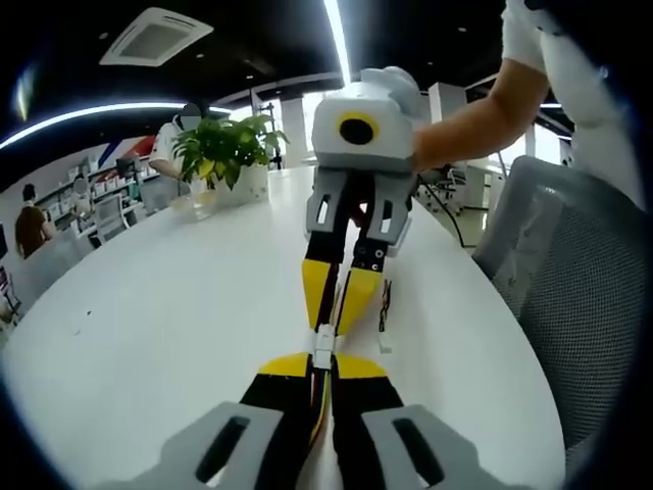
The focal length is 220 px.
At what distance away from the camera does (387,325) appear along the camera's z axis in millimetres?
177

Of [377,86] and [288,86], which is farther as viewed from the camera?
[288,86]

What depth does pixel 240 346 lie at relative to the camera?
6.54 inches

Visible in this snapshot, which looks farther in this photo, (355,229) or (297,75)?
(297,75)

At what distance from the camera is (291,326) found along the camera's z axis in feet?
0.614

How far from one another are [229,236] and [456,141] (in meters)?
0.429

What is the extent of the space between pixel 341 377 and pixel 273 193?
76.1 centimetres

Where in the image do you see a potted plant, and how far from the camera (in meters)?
(229, 153), 0.545 meters

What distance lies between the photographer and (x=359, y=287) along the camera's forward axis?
13.9 cm

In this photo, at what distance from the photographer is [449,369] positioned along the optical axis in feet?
0.410

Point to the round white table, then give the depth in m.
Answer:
[153,307], 0.213 m

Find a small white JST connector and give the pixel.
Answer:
(321, 347)

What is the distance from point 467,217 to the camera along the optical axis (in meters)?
2.614

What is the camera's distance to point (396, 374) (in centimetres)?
13.2

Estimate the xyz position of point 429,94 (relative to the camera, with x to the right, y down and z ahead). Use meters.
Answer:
(2.653, -4.009, 3.774)

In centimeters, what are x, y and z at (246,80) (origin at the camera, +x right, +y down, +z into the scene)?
(-184.8, -420.6, 366.5)

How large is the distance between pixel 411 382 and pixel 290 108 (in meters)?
6.150

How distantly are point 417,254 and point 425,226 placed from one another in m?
0.125

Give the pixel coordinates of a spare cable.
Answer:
(385, 315)

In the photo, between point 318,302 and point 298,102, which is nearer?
point 318,302

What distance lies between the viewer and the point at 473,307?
0.175m
